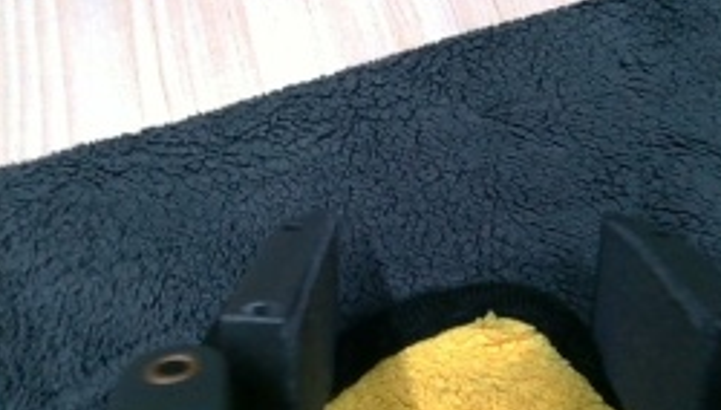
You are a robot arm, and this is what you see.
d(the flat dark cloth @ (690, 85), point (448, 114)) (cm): 4.9
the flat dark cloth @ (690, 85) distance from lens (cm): 12.0
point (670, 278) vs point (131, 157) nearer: point (670, 278)
